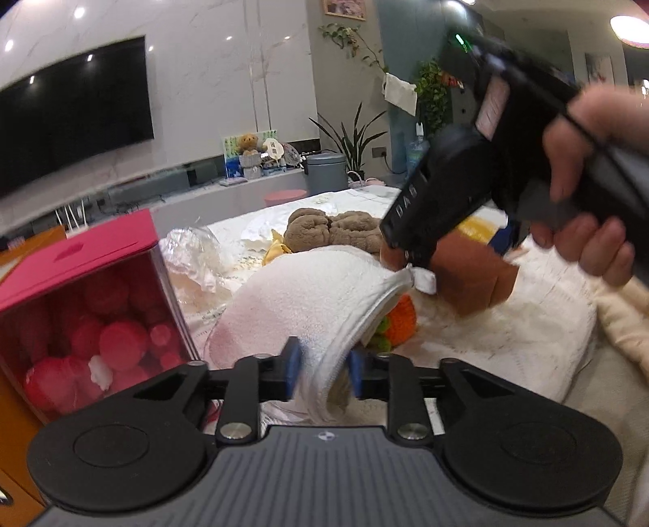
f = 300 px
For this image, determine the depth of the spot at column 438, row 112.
2.39 metres
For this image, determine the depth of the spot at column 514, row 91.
0.10 metres
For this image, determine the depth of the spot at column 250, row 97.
1.71 metres
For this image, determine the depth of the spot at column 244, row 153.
1.76 metres
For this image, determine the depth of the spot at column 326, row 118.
2.07 metres
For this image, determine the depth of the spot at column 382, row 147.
2.46 metres
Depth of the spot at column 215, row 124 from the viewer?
1.66 metres
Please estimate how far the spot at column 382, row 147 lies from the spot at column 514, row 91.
2.60 metres
